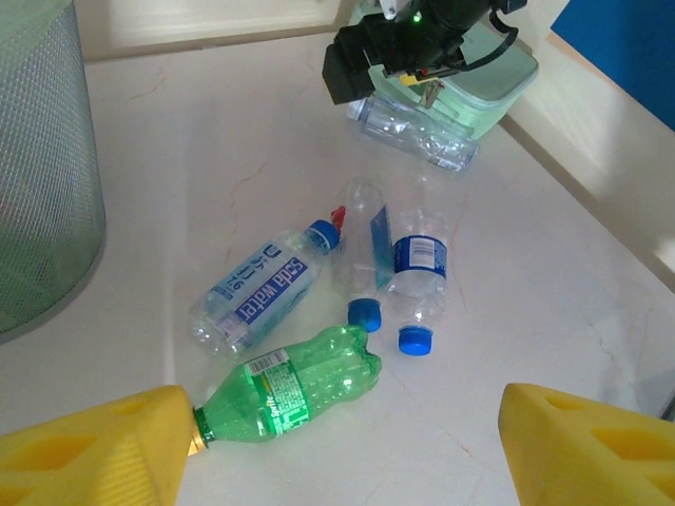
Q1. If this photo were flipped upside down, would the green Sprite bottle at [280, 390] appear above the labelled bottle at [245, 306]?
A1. yes

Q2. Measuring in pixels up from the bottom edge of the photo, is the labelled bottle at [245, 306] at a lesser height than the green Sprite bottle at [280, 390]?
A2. no

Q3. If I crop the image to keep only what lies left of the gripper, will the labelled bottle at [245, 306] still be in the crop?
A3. yes

